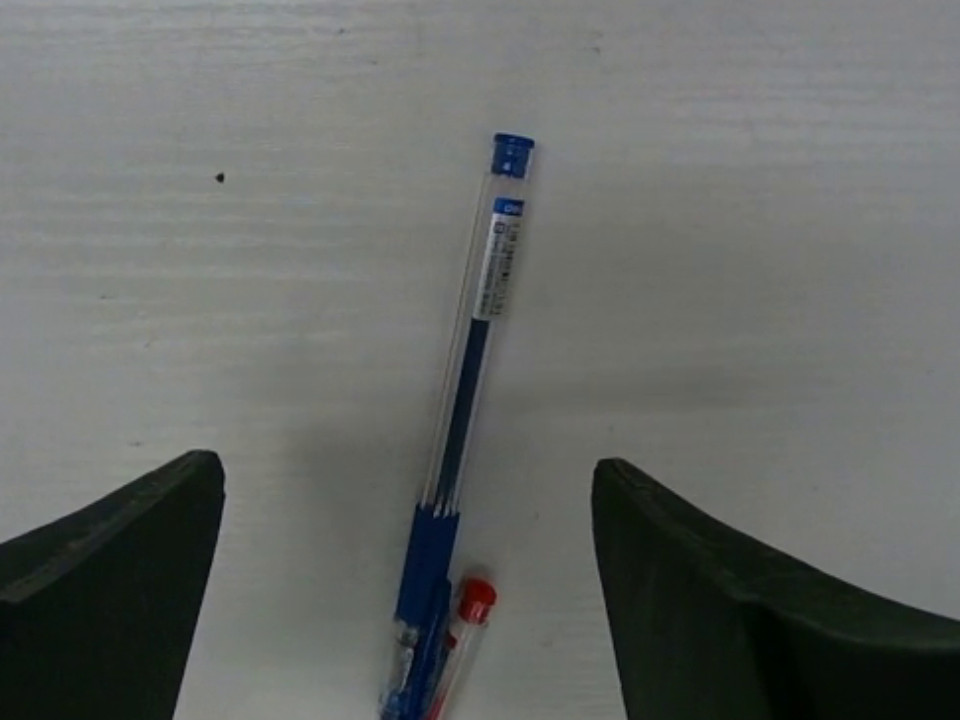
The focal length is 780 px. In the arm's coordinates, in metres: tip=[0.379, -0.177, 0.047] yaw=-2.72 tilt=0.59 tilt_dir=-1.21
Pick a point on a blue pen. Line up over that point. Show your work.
Blue pen: pixel (460, 390)
Spot straight below the gripper: (403, 426)
Error right in the image ~ 0.013 m
Error up in the image ~ 0.009 m
Image right, in the arm's axes = (cos(yaw), sin(yaw)) = (cos(-2.72), sin(-2.72)) = (-0.912, -0.409)
Image up, in the arm's axes = (-sin(yaw), cos(yaw)) = (0.409, -0.912)
Move = error right * image right + error up * image up = 0.013 * (-0.912, -0.409) + 0.009 * (0.409, -0.912) = (-0.008, -0.014) m
Goal = tip + move = (0.379, -0.177) + (-0.008, -0.014) = (0.371, -0.191) m
Length of the move = sqrt((-0.008)**2 + (-0.014)**2) = 0.016 m
Already lined up (within 0.02 m)? 0.016 < 0.02, so yes
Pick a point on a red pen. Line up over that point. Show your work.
Red pen: pixel (444, 697)
Spot straight below the gripper: (403, 426)
Error right in the image ~ 0.010 m
Error up in the image ~ -0.073 m
Image right, in the arm's axes = (cos(yaw), sin(yaw)) = (cos(-2.72), sin(-2.72)) = (-0.912, -0.409)
Image up, in the arm's axes = (-sin(yaw), cos(yaw)) = (0.409, -0.912)
Move = error right * image right + error up * image up = 0.010 * (-0.912, -0.409) + (-0.073) * (0.409, -0.912) = (-0.039, 0.062) m
Goal = tip + move = (0.379, -0.177) + (-0.039, 0.062) = (0.340, -0.115) m
Length of the move = sqrt((-0.039)**2 + 0.062**2) = 0.073 m
Already lined up (within 0.02 m)? 0.073 >= 0.02, so no
